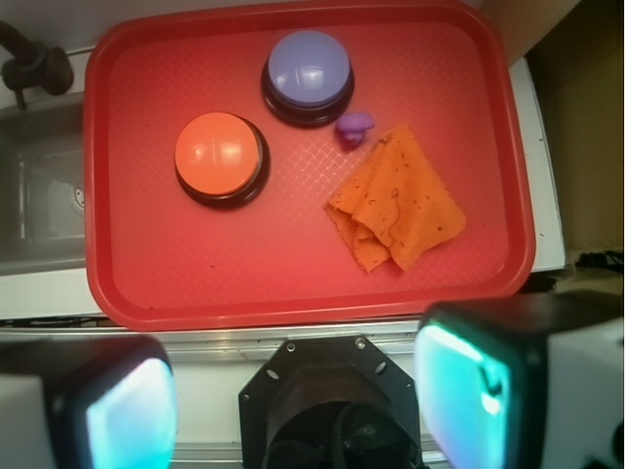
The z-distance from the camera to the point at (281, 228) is 0.30 m.
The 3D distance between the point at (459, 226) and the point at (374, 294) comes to 0.10 m.
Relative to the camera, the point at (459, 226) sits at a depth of 0.28 m.
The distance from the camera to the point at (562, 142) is 0.31 m.
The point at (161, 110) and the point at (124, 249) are 0.14 m apart.
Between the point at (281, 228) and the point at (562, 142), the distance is 0.31 m.
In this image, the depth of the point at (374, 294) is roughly 0.29 m.
